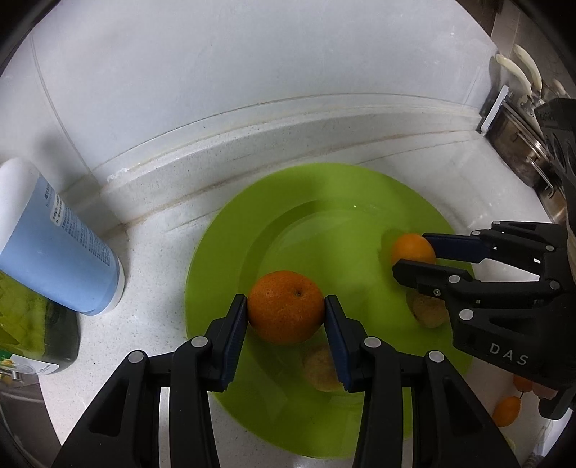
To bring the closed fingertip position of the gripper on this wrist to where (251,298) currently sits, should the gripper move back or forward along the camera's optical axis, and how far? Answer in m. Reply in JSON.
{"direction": "back", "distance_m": 0.023}

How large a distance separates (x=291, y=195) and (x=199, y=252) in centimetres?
8.1

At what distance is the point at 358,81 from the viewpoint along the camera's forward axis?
17.3 centimetres

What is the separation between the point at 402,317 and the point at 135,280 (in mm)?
206

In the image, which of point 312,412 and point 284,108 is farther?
point 284,108

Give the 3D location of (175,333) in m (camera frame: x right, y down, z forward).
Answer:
(-0.076, 0.061, 0.131)

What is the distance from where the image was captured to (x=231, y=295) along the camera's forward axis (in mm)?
132

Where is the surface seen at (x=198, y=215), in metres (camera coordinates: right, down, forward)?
(-0.075, -0.025, 0.178)

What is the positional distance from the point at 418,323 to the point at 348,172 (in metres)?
0.136

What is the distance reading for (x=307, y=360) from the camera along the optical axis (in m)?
0.109

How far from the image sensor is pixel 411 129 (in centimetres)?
25.1

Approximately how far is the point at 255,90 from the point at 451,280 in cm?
18.8

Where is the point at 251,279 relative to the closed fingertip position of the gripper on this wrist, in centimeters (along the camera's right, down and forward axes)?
(-2.2, -1.1, 1.3)

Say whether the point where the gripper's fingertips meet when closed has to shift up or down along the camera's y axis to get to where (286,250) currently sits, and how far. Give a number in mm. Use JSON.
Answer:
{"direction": "up", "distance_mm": 31}

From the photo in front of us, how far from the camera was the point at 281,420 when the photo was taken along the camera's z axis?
0.311 ft

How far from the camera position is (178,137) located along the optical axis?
147 millimetres

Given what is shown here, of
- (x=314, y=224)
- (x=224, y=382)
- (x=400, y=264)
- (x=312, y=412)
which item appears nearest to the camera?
(x=224, y=382)

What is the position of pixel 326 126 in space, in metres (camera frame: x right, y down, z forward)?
(0.041, -0.117, 0.195)

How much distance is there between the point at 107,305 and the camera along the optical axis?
0.393 feet

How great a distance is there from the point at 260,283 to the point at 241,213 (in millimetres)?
63

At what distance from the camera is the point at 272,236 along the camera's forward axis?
159mm

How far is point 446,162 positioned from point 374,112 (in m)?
0.141

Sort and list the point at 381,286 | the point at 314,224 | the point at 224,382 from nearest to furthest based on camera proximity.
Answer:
1. the point at 224,382
2. the point at 381,286
3. the point at 314,224

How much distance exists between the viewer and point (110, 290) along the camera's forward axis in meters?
0.120

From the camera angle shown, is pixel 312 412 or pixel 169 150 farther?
pixel 169 150

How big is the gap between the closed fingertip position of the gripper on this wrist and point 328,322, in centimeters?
3.7

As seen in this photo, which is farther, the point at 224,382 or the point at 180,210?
the point at 180,210
